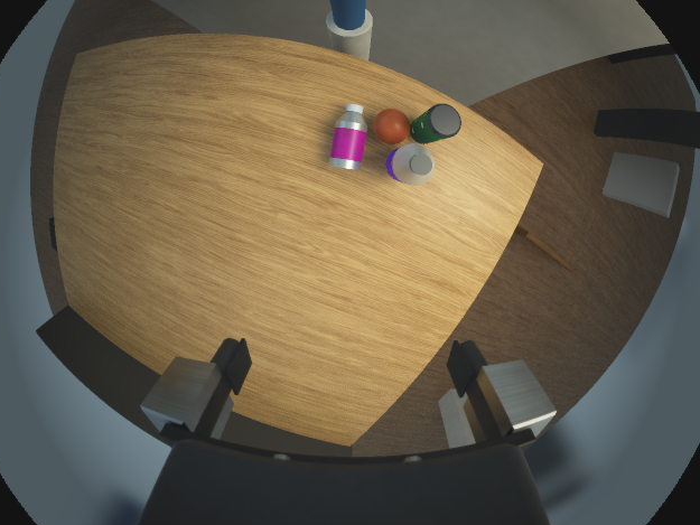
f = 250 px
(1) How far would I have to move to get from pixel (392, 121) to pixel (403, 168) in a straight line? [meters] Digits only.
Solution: 0.10
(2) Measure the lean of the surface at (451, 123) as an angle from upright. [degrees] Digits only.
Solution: 89
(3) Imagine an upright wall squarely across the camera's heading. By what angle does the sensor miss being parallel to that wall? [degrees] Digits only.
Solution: 68
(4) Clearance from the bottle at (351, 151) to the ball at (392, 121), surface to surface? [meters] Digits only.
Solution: 0.01
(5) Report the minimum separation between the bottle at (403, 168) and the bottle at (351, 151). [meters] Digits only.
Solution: 0.04
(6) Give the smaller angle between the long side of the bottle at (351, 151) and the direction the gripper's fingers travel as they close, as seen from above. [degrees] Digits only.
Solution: 80
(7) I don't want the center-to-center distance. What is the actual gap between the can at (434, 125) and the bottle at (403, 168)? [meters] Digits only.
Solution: 0.02
